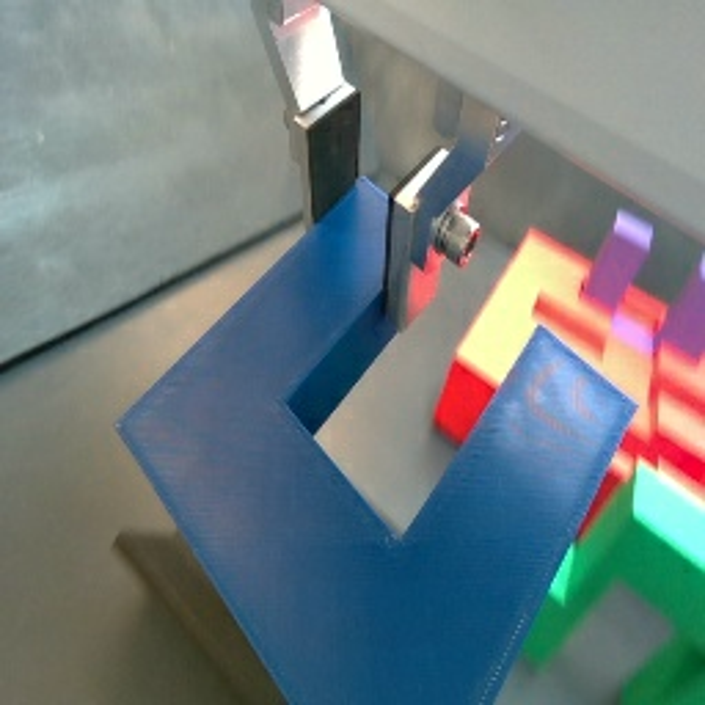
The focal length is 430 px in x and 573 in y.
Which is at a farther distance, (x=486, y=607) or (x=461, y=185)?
(x=461, y=185)

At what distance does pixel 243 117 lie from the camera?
1.457ft

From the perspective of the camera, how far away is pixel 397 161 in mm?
600

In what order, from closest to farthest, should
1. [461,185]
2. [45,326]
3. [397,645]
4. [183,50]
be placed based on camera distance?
1. [397,645]
2. [461,185]
3. [45,326]
4. [183,50]

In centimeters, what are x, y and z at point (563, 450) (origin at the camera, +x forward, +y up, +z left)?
(11.4, -2.0, -5.8)

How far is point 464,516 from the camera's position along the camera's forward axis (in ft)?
0.351

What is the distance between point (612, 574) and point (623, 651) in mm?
97

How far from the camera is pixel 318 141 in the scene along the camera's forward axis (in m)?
0.135

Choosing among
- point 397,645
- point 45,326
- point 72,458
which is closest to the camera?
point 397,645

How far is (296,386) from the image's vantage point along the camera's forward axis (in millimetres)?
123

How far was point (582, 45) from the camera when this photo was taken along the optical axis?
61mm

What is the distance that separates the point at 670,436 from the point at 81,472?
1.256 feet

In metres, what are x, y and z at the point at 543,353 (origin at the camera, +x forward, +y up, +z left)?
(0.126, 0.000, -0.059)

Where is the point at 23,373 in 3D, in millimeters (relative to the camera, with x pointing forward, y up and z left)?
(278, -10, 210)

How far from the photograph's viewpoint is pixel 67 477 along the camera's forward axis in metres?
0.242

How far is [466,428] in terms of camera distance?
313 mm

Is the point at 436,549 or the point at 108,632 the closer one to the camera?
the point at 436,549

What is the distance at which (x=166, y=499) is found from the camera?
111 mm

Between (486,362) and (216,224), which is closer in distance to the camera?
(486,362)

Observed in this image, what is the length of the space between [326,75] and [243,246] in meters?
0.303

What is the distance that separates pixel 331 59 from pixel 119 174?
276 mm

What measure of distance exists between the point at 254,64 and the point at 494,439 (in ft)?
1.498

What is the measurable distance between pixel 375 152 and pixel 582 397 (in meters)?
0.537
